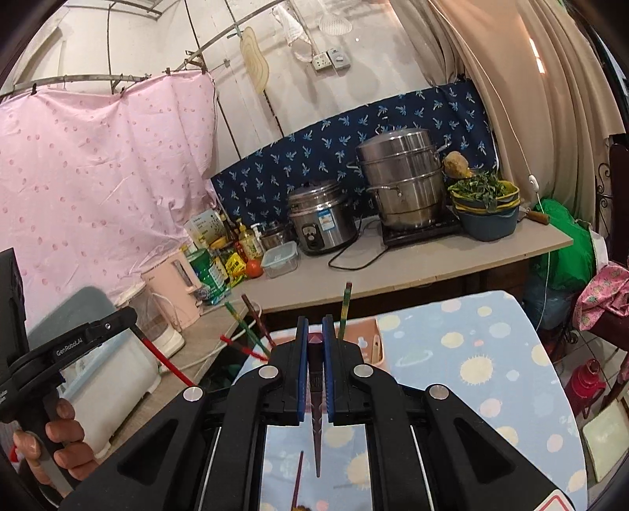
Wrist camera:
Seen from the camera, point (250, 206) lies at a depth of 1.288 m.
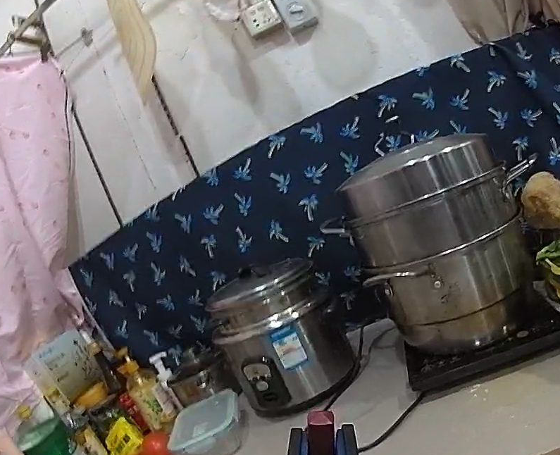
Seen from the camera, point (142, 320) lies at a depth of 1.191 m.
